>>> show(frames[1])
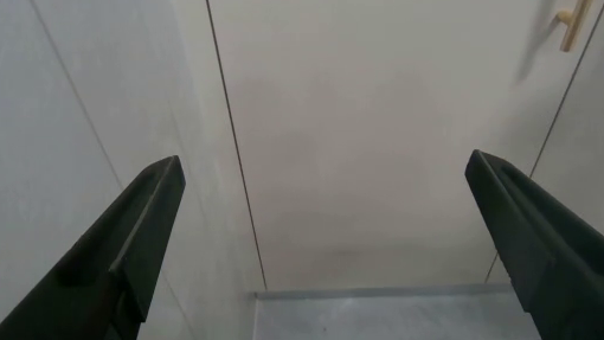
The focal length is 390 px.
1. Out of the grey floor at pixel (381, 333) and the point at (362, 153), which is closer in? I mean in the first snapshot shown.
the point at (362, 153)
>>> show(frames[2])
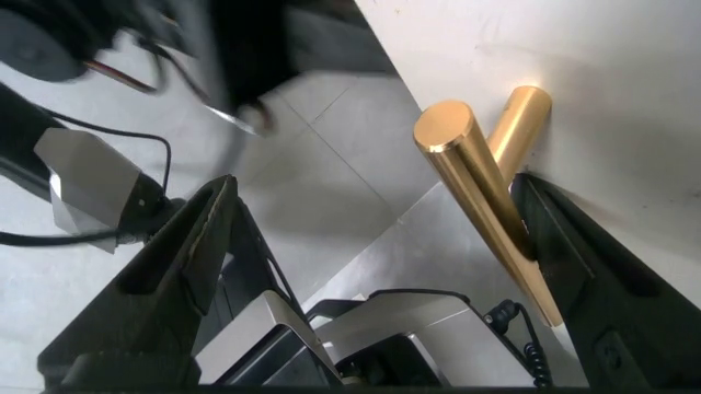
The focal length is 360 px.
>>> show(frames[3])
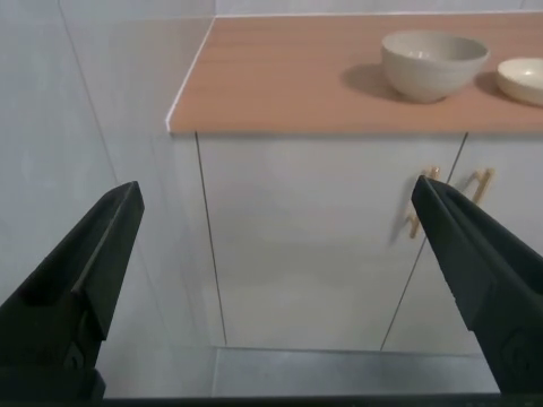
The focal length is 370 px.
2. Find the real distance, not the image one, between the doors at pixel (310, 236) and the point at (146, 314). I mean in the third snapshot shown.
34.5 centimetres
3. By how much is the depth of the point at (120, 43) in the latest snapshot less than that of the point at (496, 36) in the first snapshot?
7.1 centimetres
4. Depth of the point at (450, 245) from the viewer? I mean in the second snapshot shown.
83.3 centimetres
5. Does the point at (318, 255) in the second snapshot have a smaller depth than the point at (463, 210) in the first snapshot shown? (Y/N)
N
